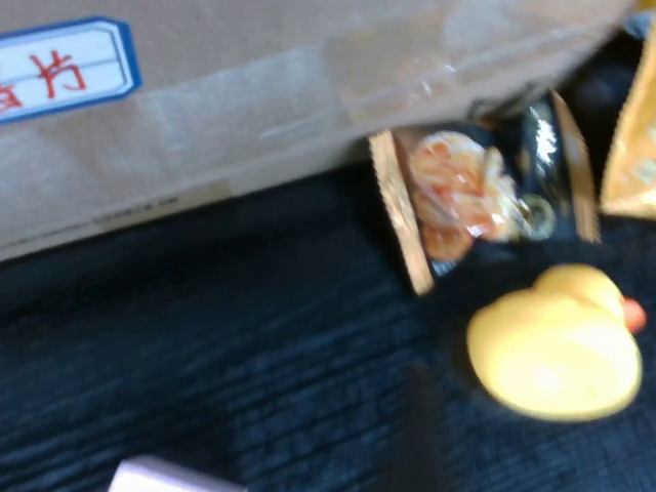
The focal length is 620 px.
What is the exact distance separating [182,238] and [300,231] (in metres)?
0.041

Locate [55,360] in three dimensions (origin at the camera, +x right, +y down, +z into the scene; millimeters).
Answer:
(-86, 34, 201)

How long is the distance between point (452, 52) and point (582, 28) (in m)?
0.045

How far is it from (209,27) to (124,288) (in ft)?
0.372

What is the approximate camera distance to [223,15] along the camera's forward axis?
119 mm

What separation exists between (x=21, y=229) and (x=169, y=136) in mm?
59

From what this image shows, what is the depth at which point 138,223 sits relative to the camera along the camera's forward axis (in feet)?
0.686

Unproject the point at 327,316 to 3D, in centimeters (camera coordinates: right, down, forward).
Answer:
(0.1, 2.1, 21.1)

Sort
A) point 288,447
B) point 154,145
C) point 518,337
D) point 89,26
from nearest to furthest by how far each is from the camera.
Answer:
point 288,447 < point 89,26 < point 154,145 < point 518,337

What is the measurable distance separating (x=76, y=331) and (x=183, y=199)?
0.186 feet

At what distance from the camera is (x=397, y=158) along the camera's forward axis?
200 mm

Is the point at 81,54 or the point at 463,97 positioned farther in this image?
the point at 463,97

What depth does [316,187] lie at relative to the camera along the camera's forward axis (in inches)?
8.79

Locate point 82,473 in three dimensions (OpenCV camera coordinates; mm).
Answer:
(-74, 67, 191)

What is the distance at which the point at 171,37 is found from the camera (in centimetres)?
12.0

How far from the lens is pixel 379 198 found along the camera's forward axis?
22.4cm

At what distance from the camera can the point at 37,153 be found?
0.141 meters

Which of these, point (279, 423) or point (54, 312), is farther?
point (54, 312)

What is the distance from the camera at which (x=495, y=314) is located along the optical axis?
19.9 cm

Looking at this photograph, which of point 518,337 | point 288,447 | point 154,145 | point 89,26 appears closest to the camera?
point 288,447

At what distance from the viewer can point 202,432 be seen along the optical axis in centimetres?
19.7

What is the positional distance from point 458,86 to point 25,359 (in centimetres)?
16.1

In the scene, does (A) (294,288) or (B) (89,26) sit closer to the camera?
(B) (89,26)
